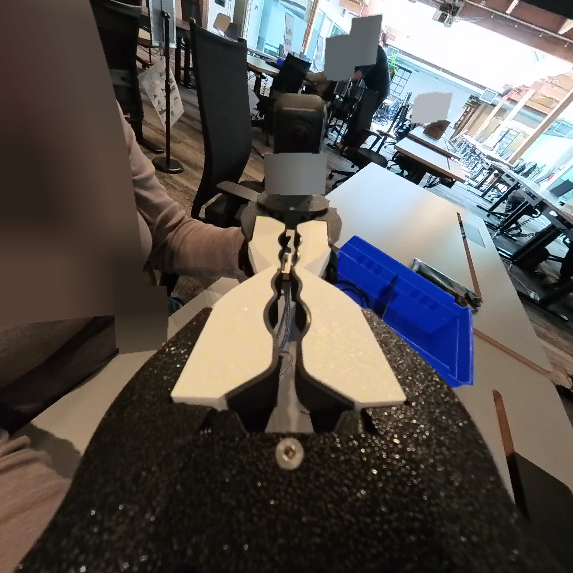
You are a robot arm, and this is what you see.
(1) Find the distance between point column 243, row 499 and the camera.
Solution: 0.043 m
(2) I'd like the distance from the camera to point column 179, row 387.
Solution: 0.066 m
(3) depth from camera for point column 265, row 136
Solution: 3.626 m
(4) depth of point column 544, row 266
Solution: 3.580 m
